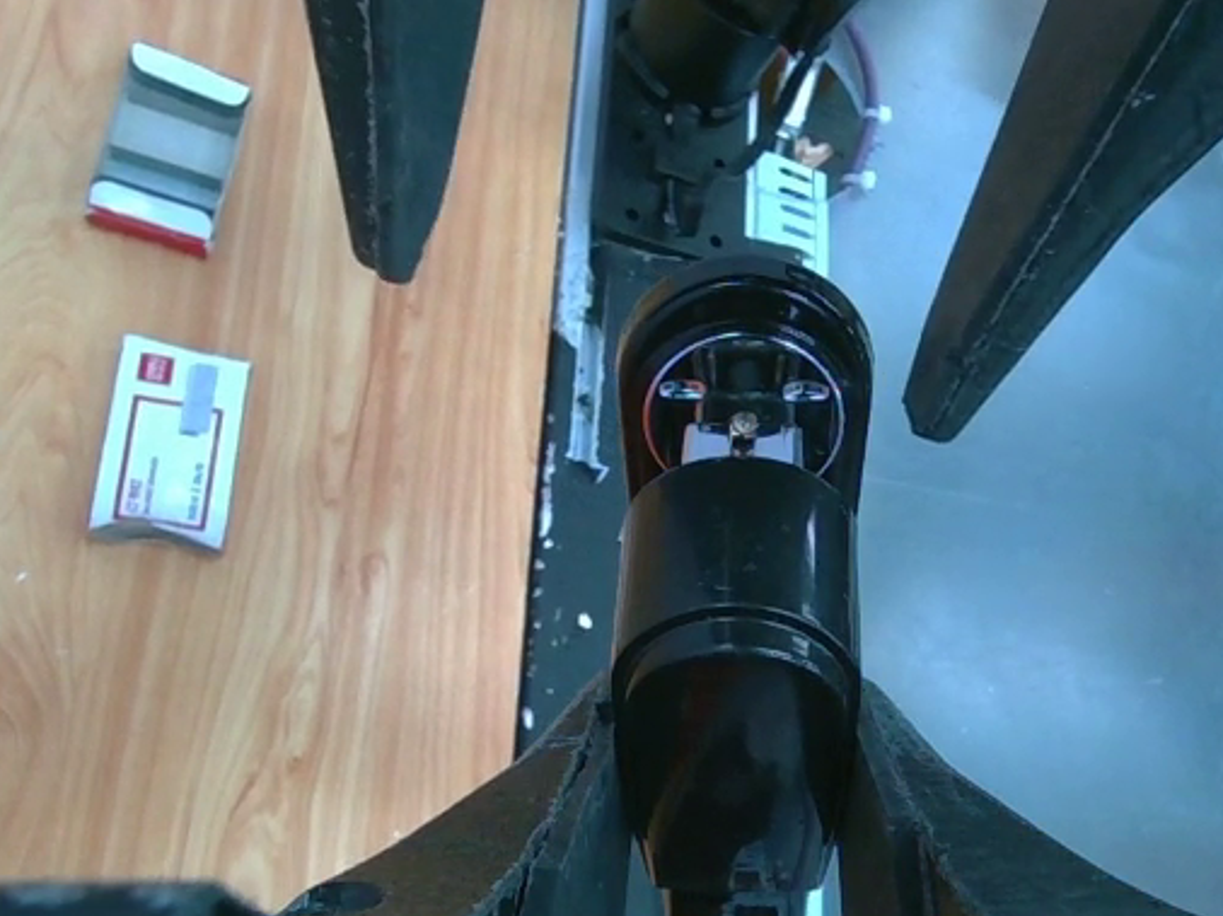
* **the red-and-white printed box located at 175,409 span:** 0.07 metres
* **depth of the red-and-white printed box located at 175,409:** 0.34 metres
